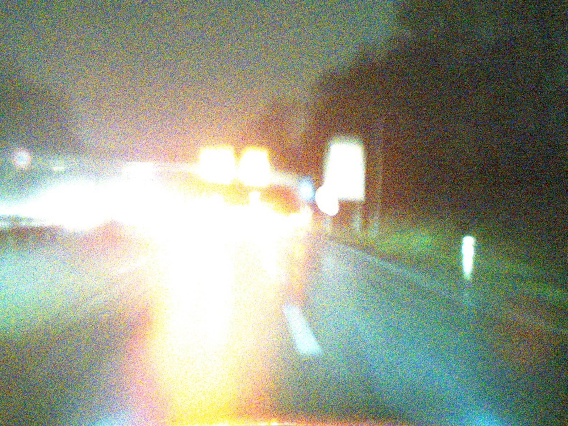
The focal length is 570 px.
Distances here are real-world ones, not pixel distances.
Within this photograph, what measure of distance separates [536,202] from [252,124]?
210 ft

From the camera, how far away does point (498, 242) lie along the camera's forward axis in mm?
19006

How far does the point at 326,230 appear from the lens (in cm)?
3751

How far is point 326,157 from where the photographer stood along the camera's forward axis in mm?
37163

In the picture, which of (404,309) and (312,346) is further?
(404,309)

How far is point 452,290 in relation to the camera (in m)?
11.3

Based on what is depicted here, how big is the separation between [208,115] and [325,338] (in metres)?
72.0

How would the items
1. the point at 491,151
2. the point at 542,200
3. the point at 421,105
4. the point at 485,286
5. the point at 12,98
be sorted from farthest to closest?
the point at 421,105, the point at 12,98, the point at 491,151, the point at 542,200, the point at 485,286

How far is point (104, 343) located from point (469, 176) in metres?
24.5

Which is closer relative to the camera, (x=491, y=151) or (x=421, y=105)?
(x=491, y=151)

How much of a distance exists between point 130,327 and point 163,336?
28.9 inches

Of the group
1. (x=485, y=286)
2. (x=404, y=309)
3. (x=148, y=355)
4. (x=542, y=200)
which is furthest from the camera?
(x=542, y=200)

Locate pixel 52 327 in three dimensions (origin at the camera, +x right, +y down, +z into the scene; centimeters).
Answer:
(-297, 139, 733)

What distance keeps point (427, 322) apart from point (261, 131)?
72939 mm

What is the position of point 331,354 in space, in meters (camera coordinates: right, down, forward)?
(0.50, 1.44, 6.12)

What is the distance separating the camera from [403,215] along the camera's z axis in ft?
112

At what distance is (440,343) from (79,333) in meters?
4.39

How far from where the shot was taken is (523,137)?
56.7ft

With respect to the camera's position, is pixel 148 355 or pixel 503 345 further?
pixel 503 345

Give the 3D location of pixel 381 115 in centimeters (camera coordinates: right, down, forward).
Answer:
(452, -434, 2669)

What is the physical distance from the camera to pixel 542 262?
15371 mm

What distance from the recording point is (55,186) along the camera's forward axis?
24113mm

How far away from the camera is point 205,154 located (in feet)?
253
